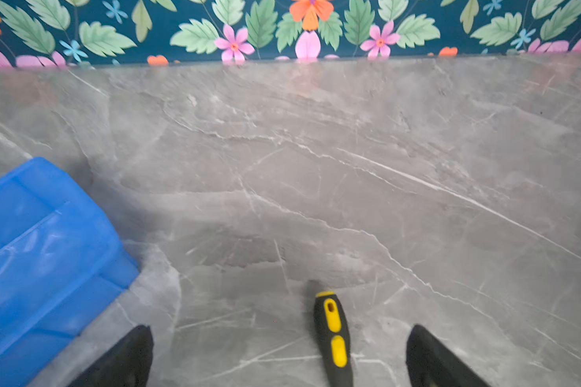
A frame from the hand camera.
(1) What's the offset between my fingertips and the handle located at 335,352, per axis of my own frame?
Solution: 4.0 cm right, 10.4 cm down, 6.4 cm forward
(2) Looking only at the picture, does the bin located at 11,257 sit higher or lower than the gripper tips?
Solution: higher
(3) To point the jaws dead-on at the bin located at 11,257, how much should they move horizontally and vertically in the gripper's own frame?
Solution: 25.7 cm left, 8.0 cm down
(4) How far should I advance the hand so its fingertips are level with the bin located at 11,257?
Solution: roughly 13.8 cm
